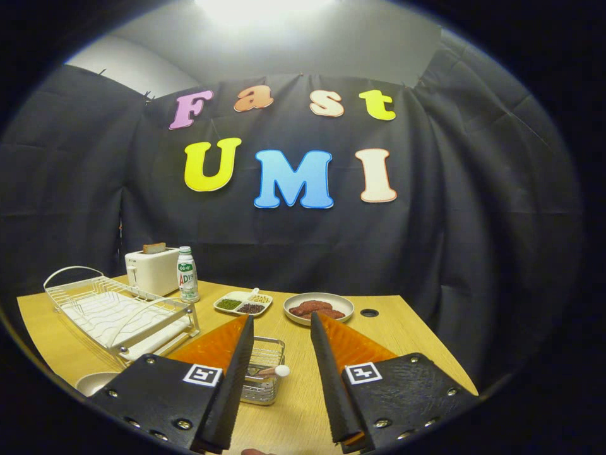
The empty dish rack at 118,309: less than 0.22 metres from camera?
no
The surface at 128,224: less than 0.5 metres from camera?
no
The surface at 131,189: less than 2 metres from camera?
yes
